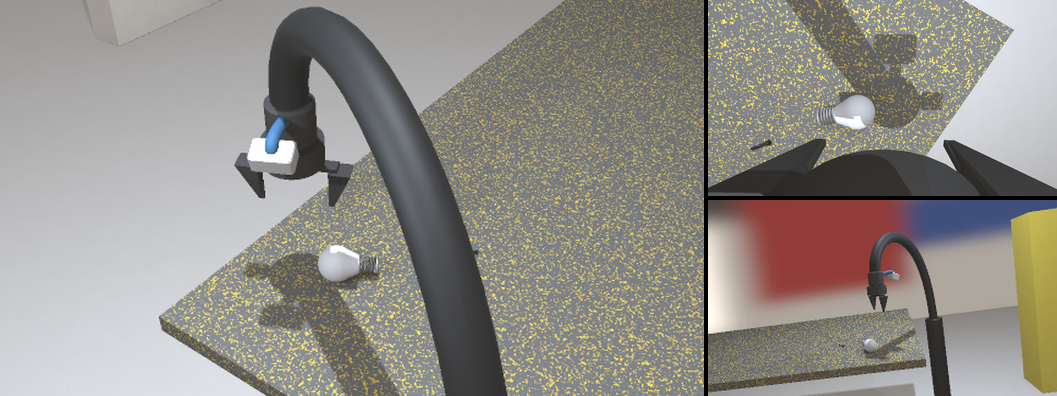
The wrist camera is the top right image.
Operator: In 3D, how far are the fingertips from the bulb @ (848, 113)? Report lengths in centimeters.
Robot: 12.3 cm
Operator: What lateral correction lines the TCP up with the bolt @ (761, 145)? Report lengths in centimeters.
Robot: Left: 20.7 cm
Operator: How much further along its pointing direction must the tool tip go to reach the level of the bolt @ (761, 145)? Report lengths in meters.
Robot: 0.151 m
